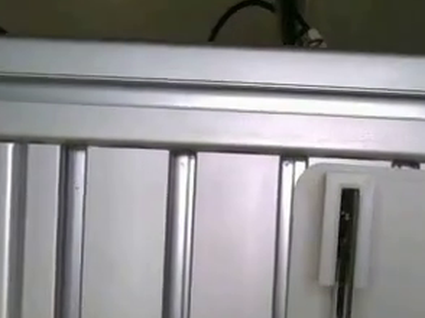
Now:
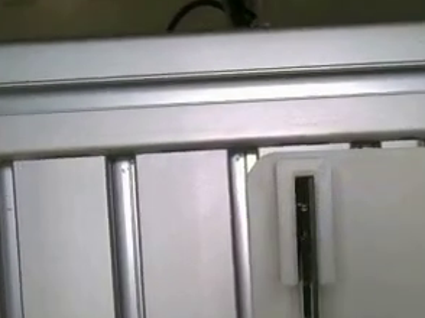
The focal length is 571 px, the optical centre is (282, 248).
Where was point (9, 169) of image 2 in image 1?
[82, 153]
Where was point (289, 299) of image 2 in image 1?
[324, 297]
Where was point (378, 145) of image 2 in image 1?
[416, 166]
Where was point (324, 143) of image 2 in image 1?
[368, 159]
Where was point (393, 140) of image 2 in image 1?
out of view
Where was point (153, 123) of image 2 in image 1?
[216, 125]
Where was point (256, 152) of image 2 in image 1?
[305, 161]
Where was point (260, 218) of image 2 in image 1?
[303, 221]
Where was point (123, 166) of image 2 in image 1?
[183, 161]
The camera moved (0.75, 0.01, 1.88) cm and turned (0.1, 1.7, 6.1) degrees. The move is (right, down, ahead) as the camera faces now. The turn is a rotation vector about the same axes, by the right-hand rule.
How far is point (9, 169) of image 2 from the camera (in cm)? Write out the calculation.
In image 1: (82, 153)
Lens distortion: small
Corrected for the turn = (82, 153) rotated by (-0.1, -1.7, -6.1) degrees = (54, 176)
Parallax in x = 54 − 9 = 45 px
Pixels from centre = 54 − 282 = -228 px
Depth = (focal length × move right − pixels from centre × move ahead) ÷ parallax = (571 × 0.75 − (-228) × 1.88) ÷ 45 = (428.25 − (-428.64)) ÷ 45 = 856.89 ÷ 45 = 19.0 cm
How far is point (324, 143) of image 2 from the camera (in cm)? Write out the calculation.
In image 1: (368, 159)
Lens distortion: small
Corrected for the turn = (368, 159) rotated by (-0.1, -1.7, -6.1) degrees = (341, 153)
Parallax in x = 341 − 324 = 17 px
Pixels from centre = 341 − 282 = 59 px
Depth = (focal length × move right − pixels from centre × move ahead) ÷ parallax = (571 × 0.75 − 59 × 1.88) ÷ 17 = (428.25 − 110.92) ÷ 17 = 317.33 ÷ 17 = 18.7 cm
